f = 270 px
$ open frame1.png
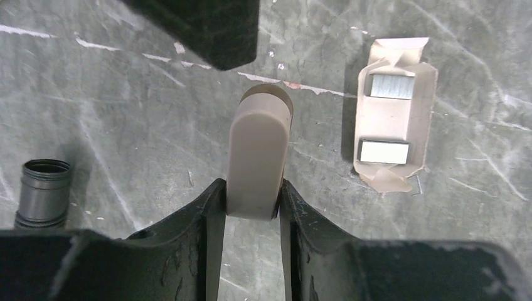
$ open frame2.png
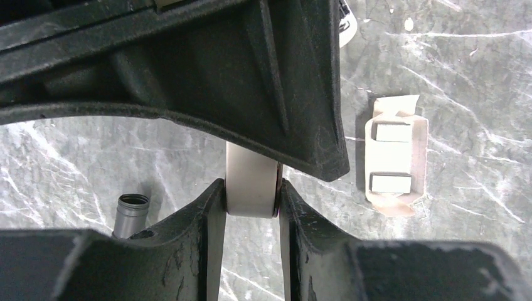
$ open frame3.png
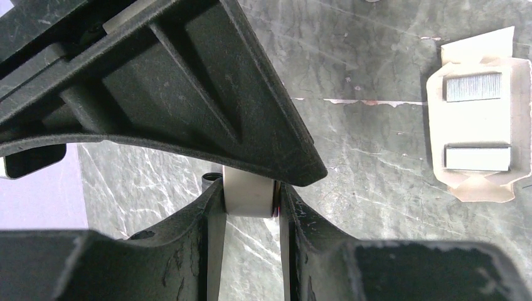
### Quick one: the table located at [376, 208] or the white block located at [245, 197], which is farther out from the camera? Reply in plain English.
The table is more distant.

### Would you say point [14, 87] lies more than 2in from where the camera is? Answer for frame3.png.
Yes

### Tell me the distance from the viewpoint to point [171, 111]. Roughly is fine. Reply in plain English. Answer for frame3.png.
About 4in from the camera.

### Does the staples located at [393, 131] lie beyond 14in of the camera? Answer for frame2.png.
No

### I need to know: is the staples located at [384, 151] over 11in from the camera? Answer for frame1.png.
No

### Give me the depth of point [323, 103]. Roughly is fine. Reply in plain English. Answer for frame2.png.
Around 4in.

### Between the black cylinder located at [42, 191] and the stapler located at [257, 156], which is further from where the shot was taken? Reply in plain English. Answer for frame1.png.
It's the black cylinder.

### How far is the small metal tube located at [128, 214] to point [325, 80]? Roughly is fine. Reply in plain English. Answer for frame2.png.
That's roughly 7in.

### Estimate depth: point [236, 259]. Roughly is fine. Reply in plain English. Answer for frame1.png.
The camera is 7in from point [236, 259].

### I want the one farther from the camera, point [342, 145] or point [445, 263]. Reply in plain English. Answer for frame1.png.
Point [342, 145] is the farther one.

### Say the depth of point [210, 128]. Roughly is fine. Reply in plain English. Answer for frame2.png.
Around 3in.

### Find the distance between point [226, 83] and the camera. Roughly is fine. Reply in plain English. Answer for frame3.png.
4in or so.

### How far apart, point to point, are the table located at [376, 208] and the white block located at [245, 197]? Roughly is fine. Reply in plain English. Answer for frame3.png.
Roughly 4in.

